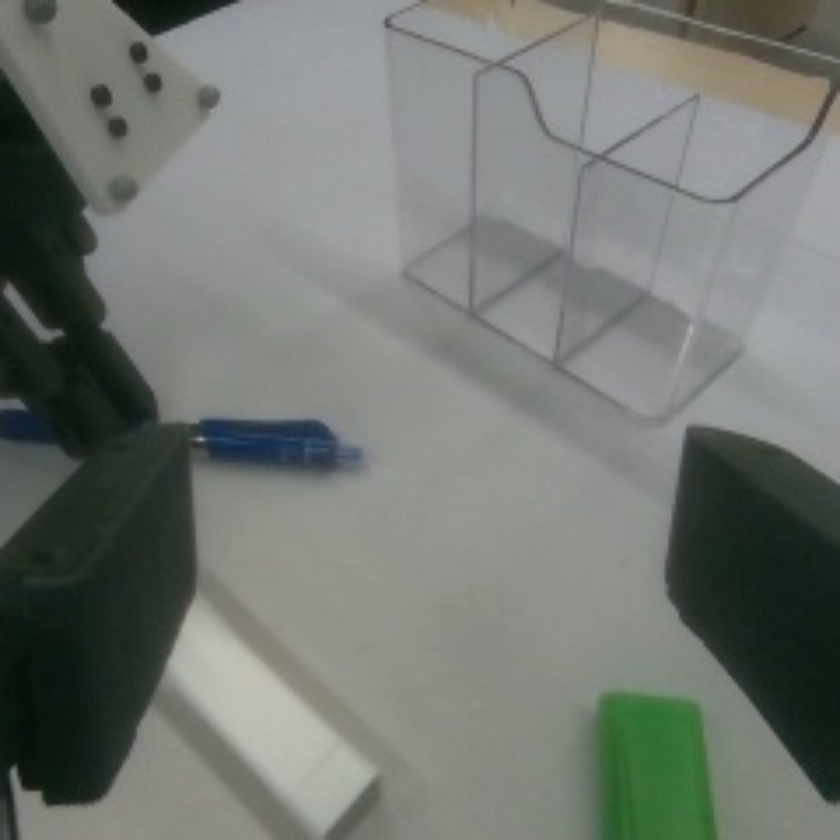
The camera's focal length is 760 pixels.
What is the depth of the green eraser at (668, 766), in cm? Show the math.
Actual span ≈ 2.2 cm
Edges: (603, 766), (705, 766)
Span in pixels = 705 - 603 = 102 px
Distance from the camera = focal length * actual span / span in pixels = 760 * 2.2 / 102 = 16.4 cm
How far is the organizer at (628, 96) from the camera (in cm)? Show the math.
Actual span ≈ 13.3 cm
Edges: (392, 107), (778, 253)
Span in pixels = sqrt((778 - 392)^2 + (253 - 107)^2) = 413 px
Distance from the camera = focal length * actual span / span in pixels = 760 * 13.3 / 413 = 24.5 cm
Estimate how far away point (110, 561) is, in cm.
7.0
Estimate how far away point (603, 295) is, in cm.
23.7
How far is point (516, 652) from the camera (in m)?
0.206
